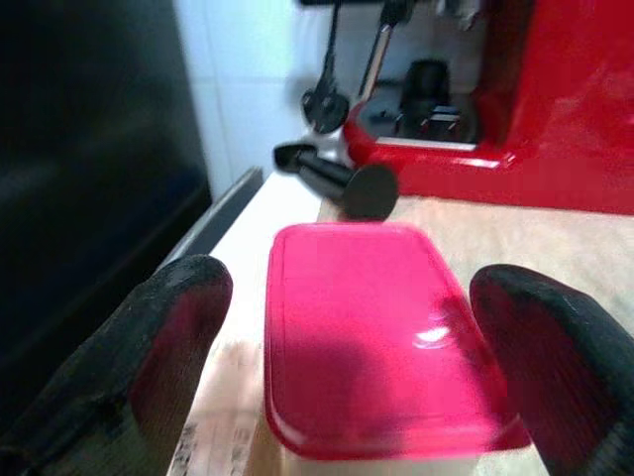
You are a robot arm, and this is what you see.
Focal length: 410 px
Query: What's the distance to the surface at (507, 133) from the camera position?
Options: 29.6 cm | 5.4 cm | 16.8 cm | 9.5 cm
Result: 29.6 cm
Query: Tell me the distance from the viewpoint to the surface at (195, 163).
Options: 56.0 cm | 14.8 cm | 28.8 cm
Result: 56.0 cm
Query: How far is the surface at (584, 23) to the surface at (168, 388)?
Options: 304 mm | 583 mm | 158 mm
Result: 304 mm
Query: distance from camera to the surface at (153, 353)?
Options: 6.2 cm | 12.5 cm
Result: 6.2 cm
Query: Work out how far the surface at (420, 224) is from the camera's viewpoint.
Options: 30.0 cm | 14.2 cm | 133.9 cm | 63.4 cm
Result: 30.0 cm
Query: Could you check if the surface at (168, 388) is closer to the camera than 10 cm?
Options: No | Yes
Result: Yes
